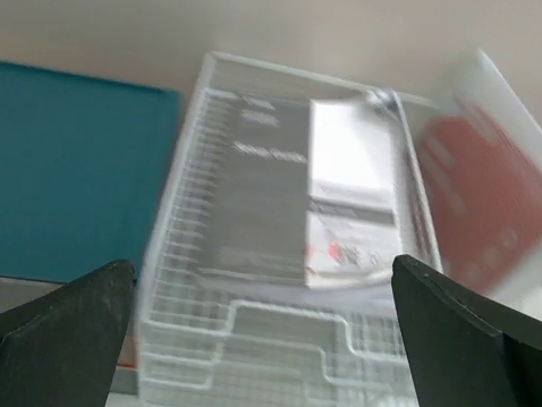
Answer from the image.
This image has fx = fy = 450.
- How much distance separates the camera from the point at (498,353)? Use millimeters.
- About 76 mm
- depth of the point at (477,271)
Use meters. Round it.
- About 0.43 m
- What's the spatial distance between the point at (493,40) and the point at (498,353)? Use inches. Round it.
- About 18 in
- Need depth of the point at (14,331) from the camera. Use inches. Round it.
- About 3 in
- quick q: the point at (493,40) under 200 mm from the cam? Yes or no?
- No
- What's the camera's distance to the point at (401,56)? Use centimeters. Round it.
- About 48 cm
